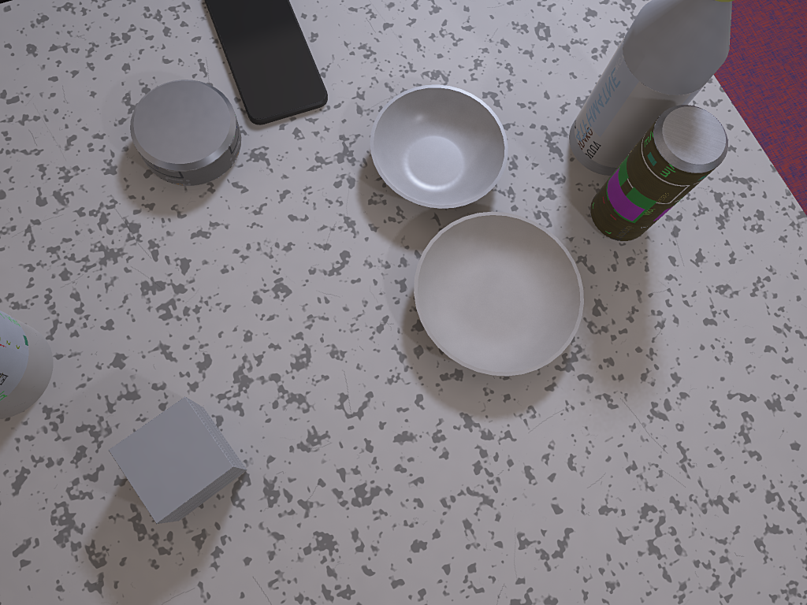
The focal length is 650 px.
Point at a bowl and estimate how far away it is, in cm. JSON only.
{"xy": [439, 146], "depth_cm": 57.7}
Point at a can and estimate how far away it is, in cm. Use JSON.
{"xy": [186, 132], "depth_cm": 52.8}
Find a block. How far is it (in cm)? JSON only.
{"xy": [177, 461], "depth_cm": 43.2}
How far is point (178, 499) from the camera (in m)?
0.426
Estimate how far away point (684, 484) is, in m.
0.513
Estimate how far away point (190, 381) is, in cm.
50.6
